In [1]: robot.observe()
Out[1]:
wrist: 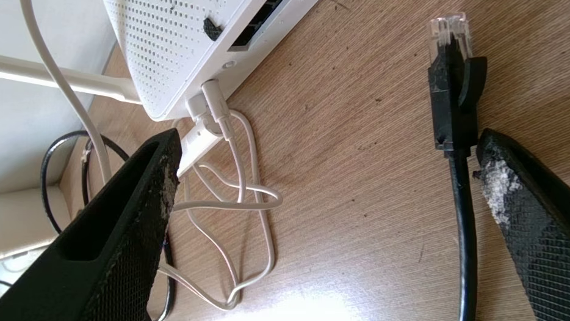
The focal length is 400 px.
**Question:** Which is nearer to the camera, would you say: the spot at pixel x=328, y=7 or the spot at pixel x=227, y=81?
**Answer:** spot at pixel x=328, y=7

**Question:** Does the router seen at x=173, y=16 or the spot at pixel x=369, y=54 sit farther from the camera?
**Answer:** router seen at x=173, y=16

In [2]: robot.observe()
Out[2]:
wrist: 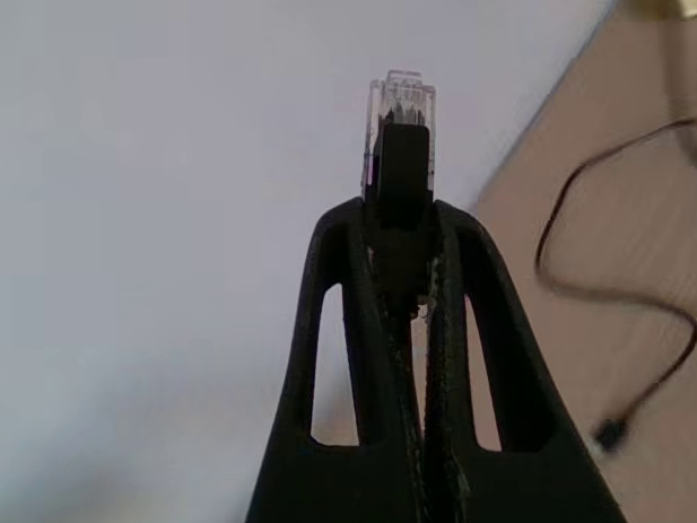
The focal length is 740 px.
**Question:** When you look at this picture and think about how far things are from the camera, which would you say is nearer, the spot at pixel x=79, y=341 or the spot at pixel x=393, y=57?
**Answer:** spot at pixel x=79, y=341

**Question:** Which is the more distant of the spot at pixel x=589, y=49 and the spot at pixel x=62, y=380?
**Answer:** spot at pixel x=589, y=49

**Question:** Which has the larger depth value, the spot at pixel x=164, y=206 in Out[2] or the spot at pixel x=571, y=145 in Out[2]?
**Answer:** spot at pixel x=571, y=145 in Out[2]

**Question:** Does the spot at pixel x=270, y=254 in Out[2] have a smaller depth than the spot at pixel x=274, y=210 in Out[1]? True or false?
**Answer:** false

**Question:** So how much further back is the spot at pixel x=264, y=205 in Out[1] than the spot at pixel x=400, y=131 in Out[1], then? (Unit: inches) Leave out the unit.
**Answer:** 2.2

